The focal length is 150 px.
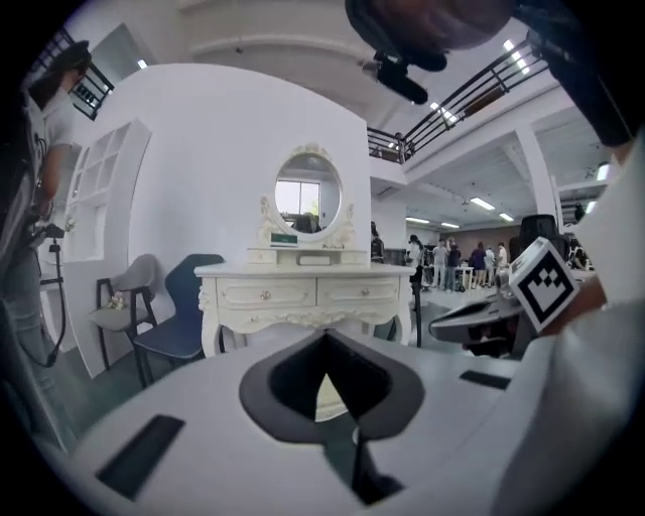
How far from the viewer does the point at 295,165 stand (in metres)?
0.851

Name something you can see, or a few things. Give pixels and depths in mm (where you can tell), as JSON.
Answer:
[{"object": "grey chair", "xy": [125, 293]}, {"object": "blue chair", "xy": [181, 312]}, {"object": "stool", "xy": [328, 398]}, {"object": "white dressing table", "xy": [301, 293], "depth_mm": 537}]

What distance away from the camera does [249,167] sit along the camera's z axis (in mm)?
769

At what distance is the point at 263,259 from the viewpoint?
728 millimetres

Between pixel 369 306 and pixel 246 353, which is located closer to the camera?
pixel 246 353

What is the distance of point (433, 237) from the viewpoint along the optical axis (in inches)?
171.38

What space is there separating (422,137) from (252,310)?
348.2 cm

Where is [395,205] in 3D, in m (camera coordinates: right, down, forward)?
(1.817, -1.355, 3.514)

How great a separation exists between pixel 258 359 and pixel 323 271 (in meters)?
0.484

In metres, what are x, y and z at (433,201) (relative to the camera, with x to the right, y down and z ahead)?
(2.731, -1.430, 3.154)

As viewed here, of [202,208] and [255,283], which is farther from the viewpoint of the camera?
[202,208]

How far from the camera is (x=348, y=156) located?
0.915 m

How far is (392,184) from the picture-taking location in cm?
262.6

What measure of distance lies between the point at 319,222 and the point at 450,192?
12.668ft

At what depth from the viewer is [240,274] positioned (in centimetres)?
47.0

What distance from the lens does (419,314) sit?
37.43 inches

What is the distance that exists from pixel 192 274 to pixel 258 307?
1.715ft

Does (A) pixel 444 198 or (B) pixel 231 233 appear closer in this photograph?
(B) pixel 231 233
